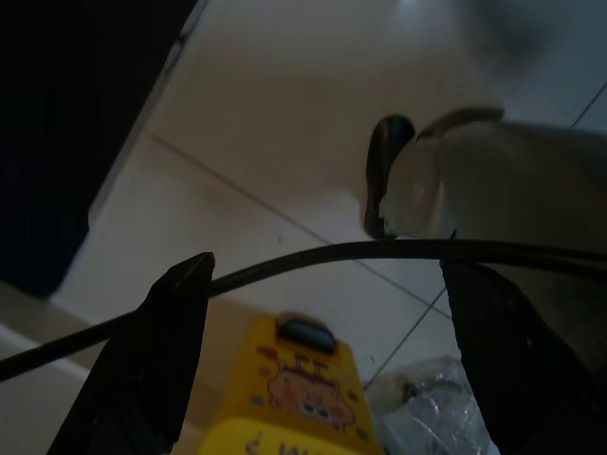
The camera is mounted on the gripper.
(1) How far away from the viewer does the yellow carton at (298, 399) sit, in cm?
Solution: That's 44.9 cm.
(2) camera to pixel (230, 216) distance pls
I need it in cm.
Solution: It's roughly 60.2 cm from the lens.
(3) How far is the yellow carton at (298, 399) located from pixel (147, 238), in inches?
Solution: Close to 13.5 in.
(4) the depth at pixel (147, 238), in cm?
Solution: Around 60.4 cm.
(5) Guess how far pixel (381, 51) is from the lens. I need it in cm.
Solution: 55.3 cm or so.
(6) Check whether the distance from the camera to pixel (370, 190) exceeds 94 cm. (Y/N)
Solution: N.
